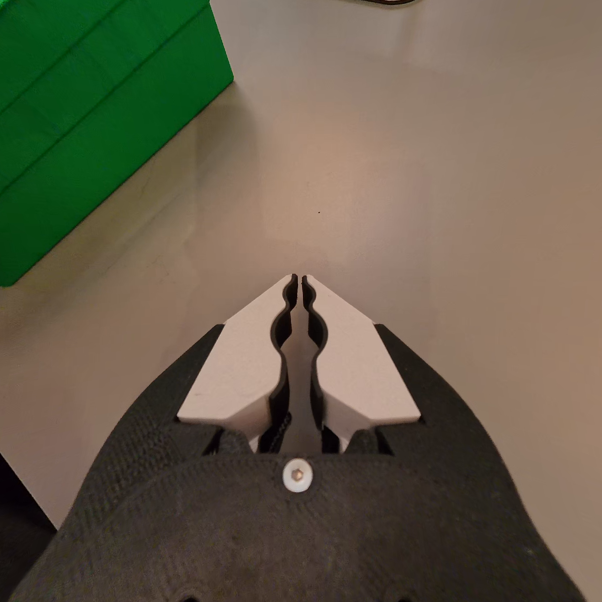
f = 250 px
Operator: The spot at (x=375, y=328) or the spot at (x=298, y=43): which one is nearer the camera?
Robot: the spot at (x=375, y=328)
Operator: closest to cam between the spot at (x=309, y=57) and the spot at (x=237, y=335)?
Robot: the spot at (x=237, y=335)
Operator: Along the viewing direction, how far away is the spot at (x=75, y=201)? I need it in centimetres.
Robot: ~20.2 cm
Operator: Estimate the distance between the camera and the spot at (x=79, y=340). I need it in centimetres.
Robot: ~19.3 cm
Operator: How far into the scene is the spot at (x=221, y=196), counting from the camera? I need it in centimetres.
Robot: ~19.7 cm
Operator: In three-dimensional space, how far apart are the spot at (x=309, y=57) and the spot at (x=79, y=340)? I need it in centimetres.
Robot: ~29.3 cm
